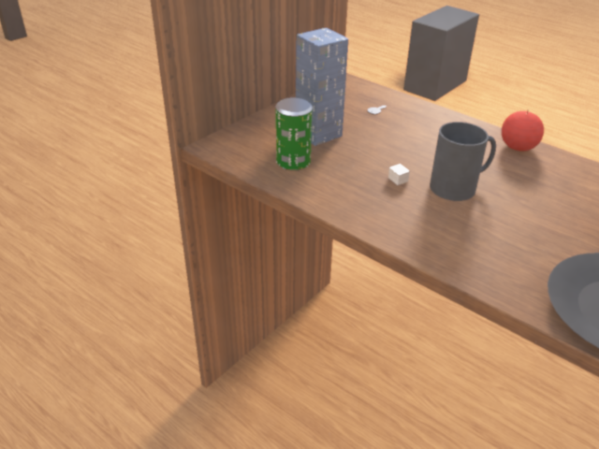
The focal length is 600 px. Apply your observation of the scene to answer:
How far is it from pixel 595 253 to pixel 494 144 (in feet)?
0.867

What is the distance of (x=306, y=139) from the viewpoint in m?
1.101

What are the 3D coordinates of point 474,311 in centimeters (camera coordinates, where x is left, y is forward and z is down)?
(-26.0, 88.3, 12.9)

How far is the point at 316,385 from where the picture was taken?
164.3 centimetres

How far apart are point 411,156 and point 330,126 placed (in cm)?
17.3

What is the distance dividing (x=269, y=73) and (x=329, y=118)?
0.203 metres

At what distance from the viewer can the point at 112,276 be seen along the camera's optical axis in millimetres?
1984

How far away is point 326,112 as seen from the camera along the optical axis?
1182mm

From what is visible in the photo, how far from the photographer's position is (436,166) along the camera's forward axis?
105.7 cm

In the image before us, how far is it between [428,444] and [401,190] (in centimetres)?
75.5

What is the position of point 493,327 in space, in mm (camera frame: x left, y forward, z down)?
(-597, 1817, 318)

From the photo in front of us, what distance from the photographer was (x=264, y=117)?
1305mm

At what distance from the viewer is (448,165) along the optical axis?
3.379 ft

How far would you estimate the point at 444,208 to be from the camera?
104.8 centimetres

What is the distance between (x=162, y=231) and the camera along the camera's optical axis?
217.4 cm

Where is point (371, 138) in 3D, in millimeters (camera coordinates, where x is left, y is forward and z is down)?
(-149, 1240, -178)
